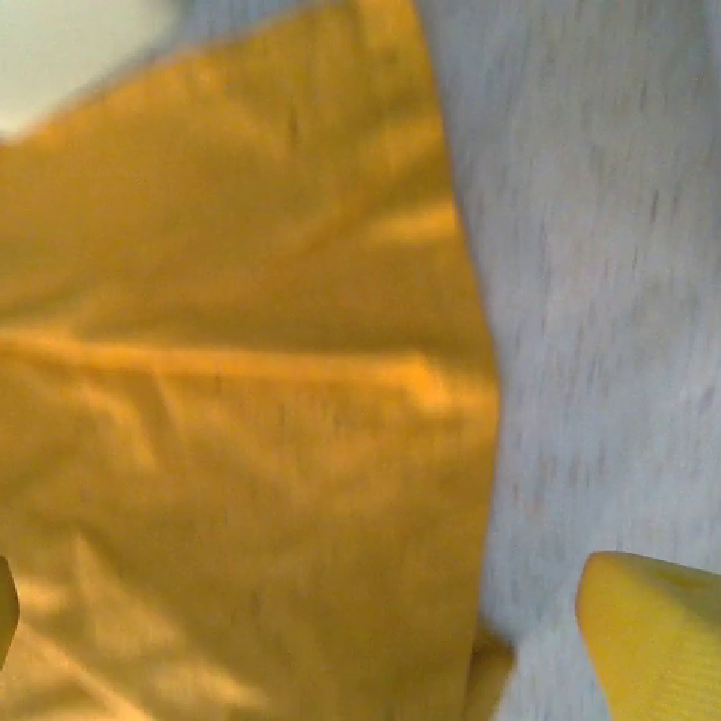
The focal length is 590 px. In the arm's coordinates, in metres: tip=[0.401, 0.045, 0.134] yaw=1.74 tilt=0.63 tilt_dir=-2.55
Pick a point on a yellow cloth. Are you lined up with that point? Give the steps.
Yellow cloth: pixel (158, 352)
Spot straight below the gripper: (391, 498)
Error right in the picture ≈ -0.091 m
Error up in the picture ≈ 0.057 m
Picture right, in the arm's axes = (cos(yaw), sin(yaw)) = (cos(1.74), sin(1.74)) = (-0.168, 0.986)
Picture up, in the arm's axes = (-sin(yaw), cos(yaw)) = (-0.986, -0.168)
Move = error right × picture right + error up × picture up = -0.091 × (-0.168, 0.986) + 0.057 × (-0.986, -0.168) = (-0.041, -0.099) m
New position = tip + move = (0.401, 0.045) + (-0.041, -0.099) = (0.360, -0.054) m
Distance to move = √((-0.041)² + (-0.099)²) = 0.107 m
Lined up (within 0.02 m)? 0.107 ≥ 0.02, so no
